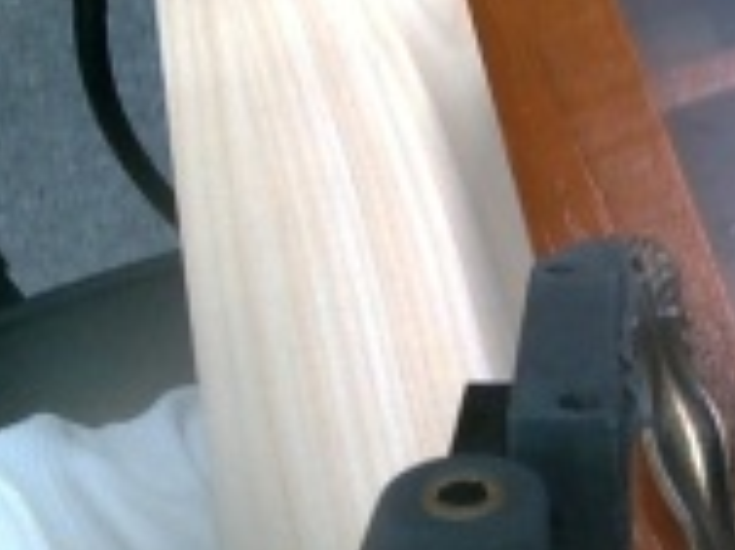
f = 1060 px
Query: I'd like the distance from the camera to the small ornate metal latch @ <713, 508>.
(A) 171 mm
(B) 90 mm
Result: B
Query: Find the distance between point <138, 372> and the camera.
(A) 98 mm
(B) 406 mm
(C) 158 mm
(D) 253 mm
Result: B
Query: whats closer to the camera point <85, 455> or point <245, 163>
(A) point <85, 455>
(B) point <245, 163>
Result: B
Query: Depth check: which is nearer the camera, point <440, 260> or point <51, 211>?
(A) point <440, 260>
(B) point <51, 211>
Result: A
Query: Could you work out the distance between the small ornate metal latch @ <713, 508> and point <245, 163>?
(A) 295 mm
(B) 106 mm
(C) 177 mm
(D) 491 mm
Result: C
Query: Which is nearest the camera out of point <270, 518> and point <571, 348>?
(A) point <270, 518>
(B) point <571, 348>
Result: B
Query: I want to know how far point <138, 372> is from point <51, 211>.
(A) 3632 mm
(B) 1785 mm
(C) 7393 mm
(D) 877 mm
Result: D
